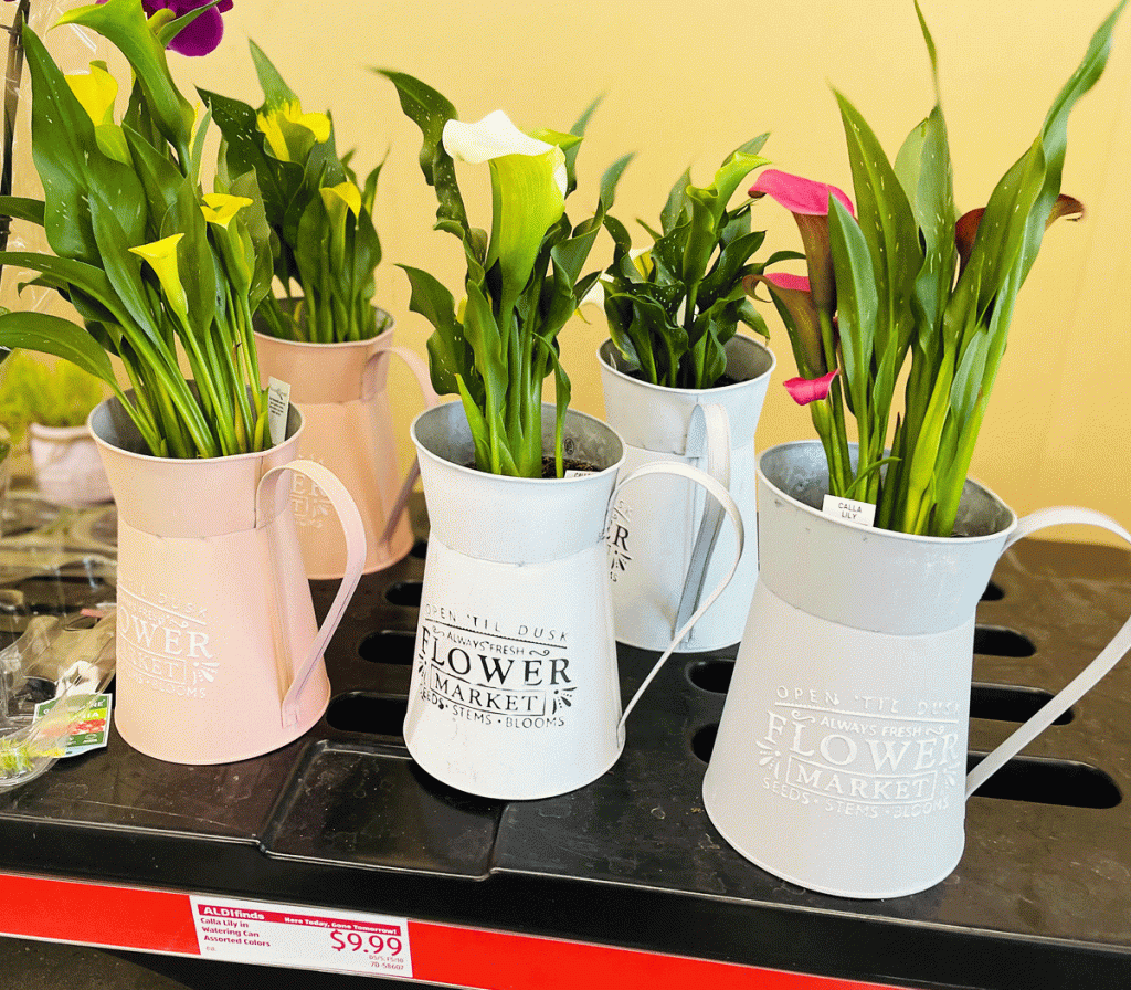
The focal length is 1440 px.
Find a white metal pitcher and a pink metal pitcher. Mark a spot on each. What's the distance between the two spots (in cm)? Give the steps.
White metal pitcher: at (522, 613), depth ≈ 77.0 cm
Pink metal pitcher: at (218, 599), depth ≈ 79.7 cm
Difference across the image ≈ 17.0 cm
Depth difference = 79.7 - 77.0 = 2.7 cm
Distance = √(difference across the image² + depth difference²) = √(17.0² + 2.7²) = 17.2 cm
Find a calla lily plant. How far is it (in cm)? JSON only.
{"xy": [503, 274], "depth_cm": 73.2}
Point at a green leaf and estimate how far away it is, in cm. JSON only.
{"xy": [884, 229], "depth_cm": 69.9}
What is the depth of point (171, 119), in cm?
75.5
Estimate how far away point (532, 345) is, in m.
0.784
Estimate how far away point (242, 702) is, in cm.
82.4
